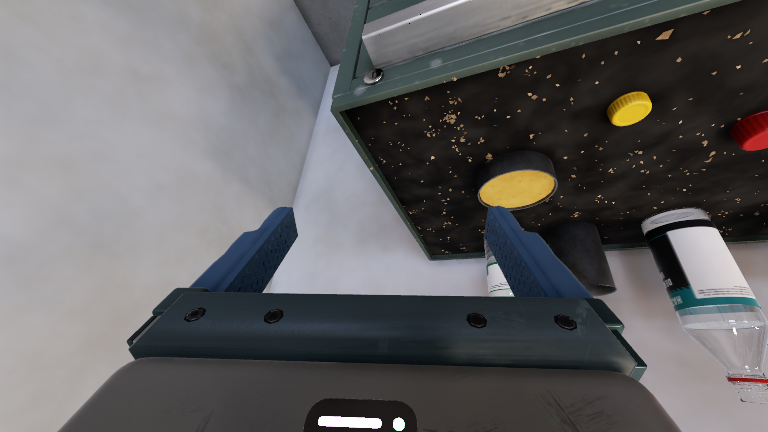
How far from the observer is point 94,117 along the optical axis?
473 millimetres

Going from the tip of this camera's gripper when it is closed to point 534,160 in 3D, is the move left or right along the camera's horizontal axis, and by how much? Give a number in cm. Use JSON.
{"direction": "right", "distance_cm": 17.4}

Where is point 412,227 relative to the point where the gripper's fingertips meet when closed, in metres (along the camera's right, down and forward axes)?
(0.050, 0.018, 0.357)

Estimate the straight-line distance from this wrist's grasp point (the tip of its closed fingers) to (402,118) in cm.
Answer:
18.2

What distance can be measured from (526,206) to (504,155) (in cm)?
9.5

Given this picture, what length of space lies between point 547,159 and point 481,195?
0.286ft

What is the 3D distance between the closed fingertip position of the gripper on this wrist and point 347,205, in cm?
68.8

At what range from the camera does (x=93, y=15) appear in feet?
1.600

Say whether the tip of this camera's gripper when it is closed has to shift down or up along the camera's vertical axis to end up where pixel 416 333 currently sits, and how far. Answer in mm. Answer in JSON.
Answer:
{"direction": "down", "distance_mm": 24}

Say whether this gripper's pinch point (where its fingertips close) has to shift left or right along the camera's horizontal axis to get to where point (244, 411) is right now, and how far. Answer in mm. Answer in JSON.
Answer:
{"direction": "left", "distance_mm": 28}

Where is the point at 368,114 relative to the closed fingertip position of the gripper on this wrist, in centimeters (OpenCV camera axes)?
(-2.0, -11.5, 14.2)

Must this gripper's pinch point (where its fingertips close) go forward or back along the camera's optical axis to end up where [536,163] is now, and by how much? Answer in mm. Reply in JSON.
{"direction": "forward", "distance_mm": 162}

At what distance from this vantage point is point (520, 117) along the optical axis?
0.965ft

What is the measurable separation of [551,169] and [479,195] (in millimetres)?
89

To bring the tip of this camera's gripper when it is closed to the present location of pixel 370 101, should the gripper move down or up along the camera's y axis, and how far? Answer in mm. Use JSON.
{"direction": "up", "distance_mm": 118}

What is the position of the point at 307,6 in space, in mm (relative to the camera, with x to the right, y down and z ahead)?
(-295, -809, 1079)

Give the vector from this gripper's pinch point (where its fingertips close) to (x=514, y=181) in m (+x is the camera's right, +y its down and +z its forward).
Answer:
(0.159, -0.046, 0.183)

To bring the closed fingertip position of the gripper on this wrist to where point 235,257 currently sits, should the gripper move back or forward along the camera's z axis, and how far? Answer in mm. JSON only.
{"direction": "back", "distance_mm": 48}

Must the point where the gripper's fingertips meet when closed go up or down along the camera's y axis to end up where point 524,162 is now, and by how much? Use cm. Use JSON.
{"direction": "up", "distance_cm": 6.6}

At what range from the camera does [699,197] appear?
388mm
